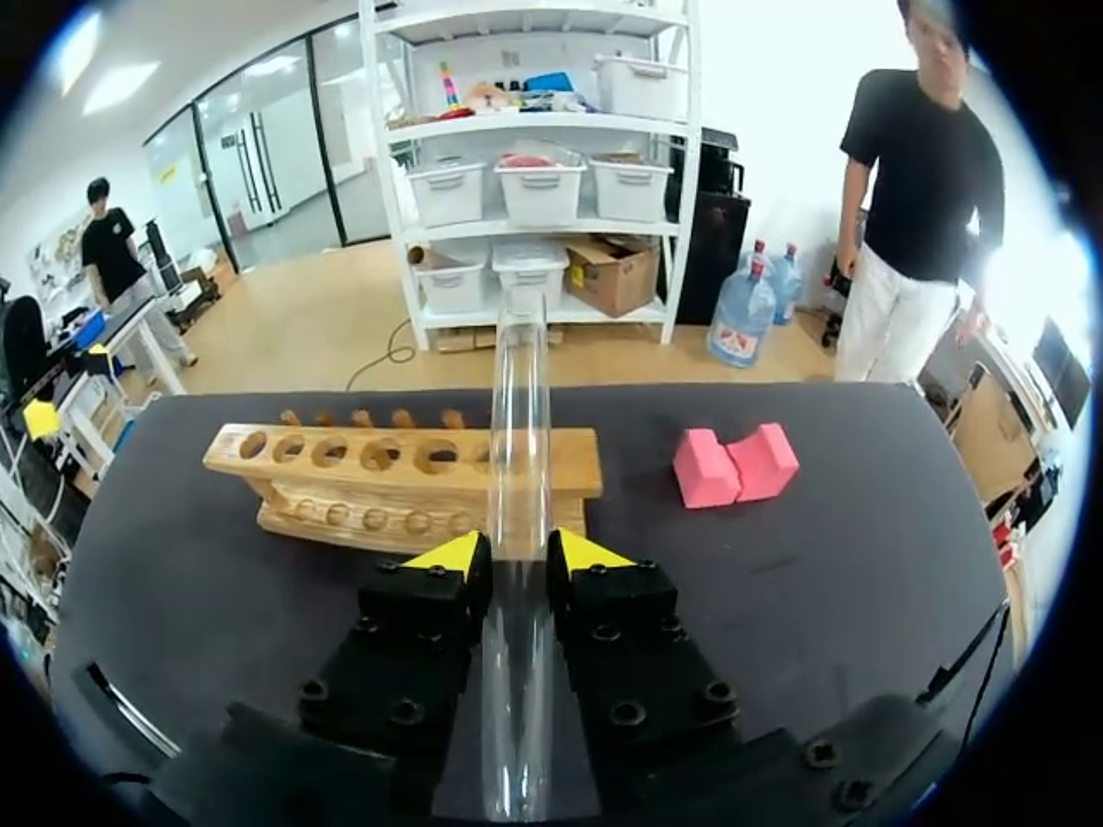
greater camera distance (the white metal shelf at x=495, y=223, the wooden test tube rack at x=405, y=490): the white metal shelf
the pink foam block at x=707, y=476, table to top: 3.9 cm
